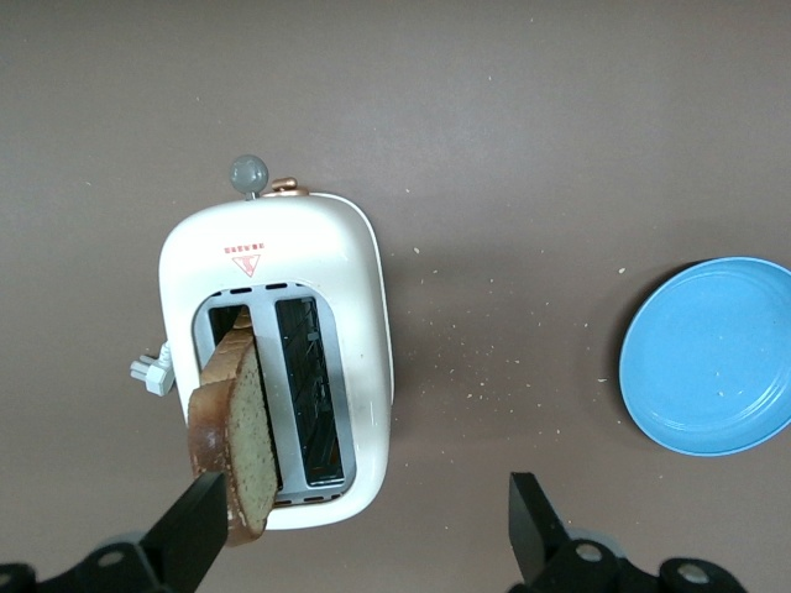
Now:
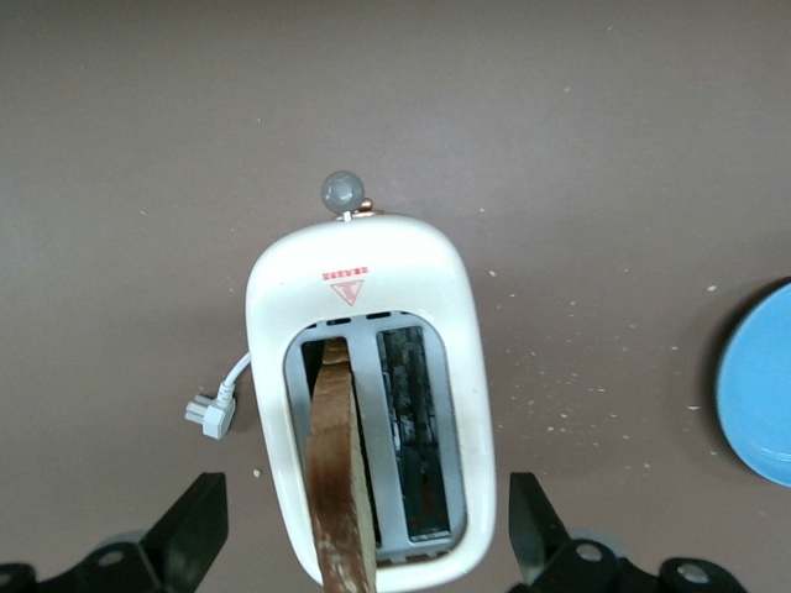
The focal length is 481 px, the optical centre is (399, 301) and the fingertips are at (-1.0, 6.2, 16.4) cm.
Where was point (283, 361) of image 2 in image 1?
[192, 324]
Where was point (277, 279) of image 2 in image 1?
[184, 252]
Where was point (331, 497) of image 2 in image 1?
[207, 438]
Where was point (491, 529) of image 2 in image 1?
[380, 477]
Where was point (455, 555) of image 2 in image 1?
[346, 498]
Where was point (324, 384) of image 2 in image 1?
[224, 345]
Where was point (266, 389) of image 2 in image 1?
[177, 348]
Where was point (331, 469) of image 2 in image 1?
[208, 414]
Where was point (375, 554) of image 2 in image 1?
[273, 494]
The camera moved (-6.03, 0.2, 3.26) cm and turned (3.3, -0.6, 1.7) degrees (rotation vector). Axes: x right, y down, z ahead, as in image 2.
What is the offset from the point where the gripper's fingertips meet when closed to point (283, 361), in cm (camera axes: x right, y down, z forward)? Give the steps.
Same point in image 1: (192, 324)
Lens distortion: small
Corrected for the turn = (192, 324) rotated by (-3.3, 0.6, -1.7) degrees = (198, 358)
Disparity in x = 198 − 283 = -85 px
Pixels from centre = 198 − 399 = -201 px
Depth = (focal length × move right − pixels from centre × move ahead) / disparity = (481 × (-6.03) − (-201) × 3.26) / (-85) = (-2900.43 − (-655.26)) / (-85) = -2245.17 / (-85) = 26.4 cm
Right of the camera = (x − centre x) × depth / focal length = (283 − 399) × 26.4 / 481 = -6.4 cm
Down from the camera = (y − centre y) × depth / focal length = (361 − 301) × 26.4 / 481 = 3.3 cm
Offset = (right, down, depth) − fingertips = (-6.4, 3.3, 26.4) − (-1.0, 6.2, 16.4) = (-5.4, -2.9, 10.0) cm
Would closing now pinch that exact spot? no
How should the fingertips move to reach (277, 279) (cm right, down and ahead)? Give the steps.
Same point in image 1: (184, 252)
Lens distortion: small
Corrected for the turn = (184, 252) rotated by (-3.3, 0.6, -1.7) degrees = (190, 286)
Disparity in x = 190 − 277 = -87 px
Pixels from centre = 190 − 399 = -209 px
Depth = (focal length × move right − pixels from centre × move ahead) / disparity = (481 × (-6.03) − (-209) × 3.26) / (-87) = (-2900.43 − (-681.34)) / (-87) = -2219.09 / (-87) = 25.5 cm
Right of the camera = (x − centre x) × depth / focal length = (277 − 399) × 25.5 / 481 = -6.5 cm
Down from the camera = (y − centre y) × depth / focal length = (279 − 301) × 25.5 / 481 = -1.2 cm
Offset = (right, down, depth) − fingertips = (-6.5, -1.2, 25.5) − (-1.0, 6.2, 16.4) = (-5.5, -7.4, 9.1) cm
Would closing now pinch that exact spot? no
